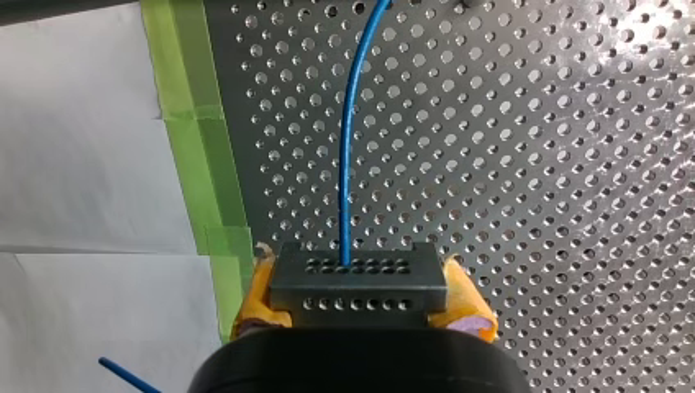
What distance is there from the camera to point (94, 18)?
1.245ft

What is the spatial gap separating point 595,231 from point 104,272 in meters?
0.426

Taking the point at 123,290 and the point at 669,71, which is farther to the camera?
the point at 123,290

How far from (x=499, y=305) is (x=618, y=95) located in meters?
0.185

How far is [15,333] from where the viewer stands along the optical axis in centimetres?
50.7

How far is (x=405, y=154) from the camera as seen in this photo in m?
0.382

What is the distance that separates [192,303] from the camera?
455mm

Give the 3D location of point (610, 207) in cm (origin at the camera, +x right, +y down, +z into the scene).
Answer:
(19.7, -0.2, 37.5)

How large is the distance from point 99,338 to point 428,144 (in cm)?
37.5

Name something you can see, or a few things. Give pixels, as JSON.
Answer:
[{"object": "blue cable", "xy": [346, 138]}]

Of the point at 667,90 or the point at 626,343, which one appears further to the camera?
the point at 626,343

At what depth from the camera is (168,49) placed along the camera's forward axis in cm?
37.9

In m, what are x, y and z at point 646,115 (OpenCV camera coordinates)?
(0.210, -0.067, 0.351)

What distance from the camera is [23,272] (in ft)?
1.547

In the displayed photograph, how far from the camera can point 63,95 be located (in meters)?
0.404

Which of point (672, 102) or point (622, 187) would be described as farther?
point (622, 187)

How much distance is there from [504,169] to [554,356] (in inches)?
6.77

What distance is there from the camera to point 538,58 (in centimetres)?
34.7
